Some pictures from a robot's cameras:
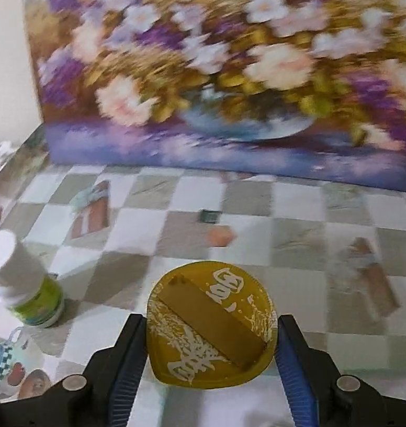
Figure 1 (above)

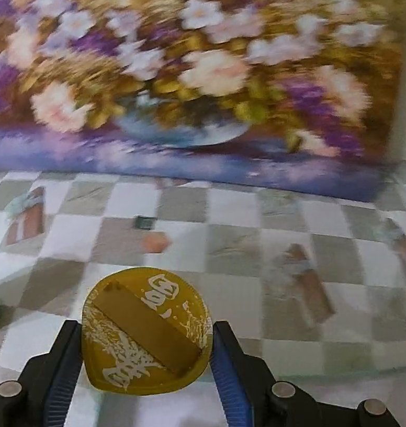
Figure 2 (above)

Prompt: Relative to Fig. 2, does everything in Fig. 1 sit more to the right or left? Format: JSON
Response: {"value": "right"}

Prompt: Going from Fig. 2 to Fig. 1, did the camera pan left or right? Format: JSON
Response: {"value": "left"}

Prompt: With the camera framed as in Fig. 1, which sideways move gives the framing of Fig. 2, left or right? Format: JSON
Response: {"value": "right"}

